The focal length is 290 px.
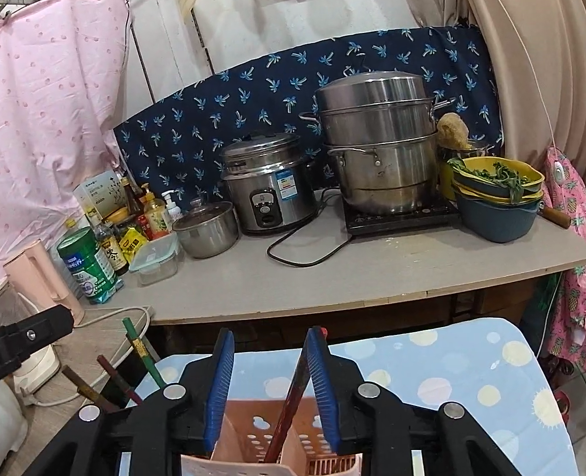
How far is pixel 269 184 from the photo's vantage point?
0.737 metres

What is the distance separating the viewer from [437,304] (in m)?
0.597

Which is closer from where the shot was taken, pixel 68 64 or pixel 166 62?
pixel 68 64

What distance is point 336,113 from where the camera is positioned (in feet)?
1.947

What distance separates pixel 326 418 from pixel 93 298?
0.848 meters

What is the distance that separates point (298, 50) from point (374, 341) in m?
0.873

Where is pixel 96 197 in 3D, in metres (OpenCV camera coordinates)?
(-0.723, -0.168, 0.884)

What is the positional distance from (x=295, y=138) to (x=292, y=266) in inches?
14.27

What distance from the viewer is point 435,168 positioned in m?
0.627

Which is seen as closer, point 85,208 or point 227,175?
point 227,175

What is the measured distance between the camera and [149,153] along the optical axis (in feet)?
3.403

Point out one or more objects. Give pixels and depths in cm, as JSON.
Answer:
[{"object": "basket", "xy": [269, 474], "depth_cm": 16.8}]

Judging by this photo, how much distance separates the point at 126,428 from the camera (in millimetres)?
55

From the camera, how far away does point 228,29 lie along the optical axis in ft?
2.866

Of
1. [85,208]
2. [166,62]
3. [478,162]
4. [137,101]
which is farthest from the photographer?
[137,101]

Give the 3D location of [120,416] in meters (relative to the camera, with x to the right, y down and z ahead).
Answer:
(-0.049, 0.050, 0.060)

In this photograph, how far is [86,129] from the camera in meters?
0.804

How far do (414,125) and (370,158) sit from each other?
0.128 m
